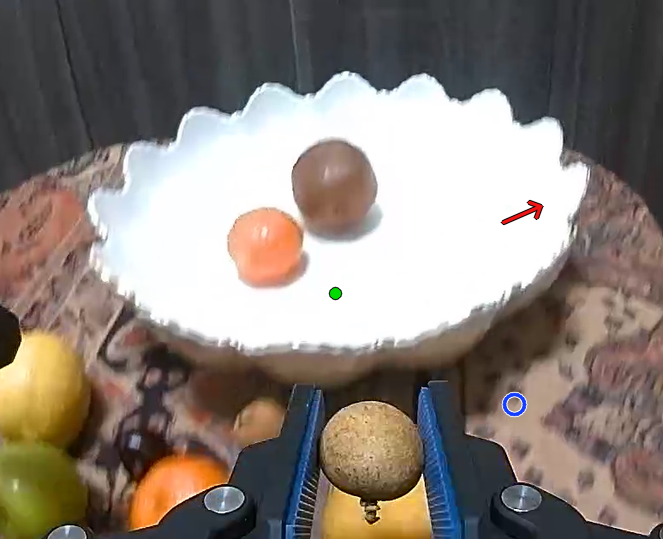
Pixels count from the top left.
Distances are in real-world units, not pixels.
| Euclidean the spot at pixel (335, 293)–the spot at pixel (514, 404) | 12 cm |
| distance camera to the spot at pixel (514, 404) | 23 cm |
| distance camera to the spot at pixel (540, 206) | 28 cm |
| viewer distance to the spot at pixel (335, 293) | 30 cm |
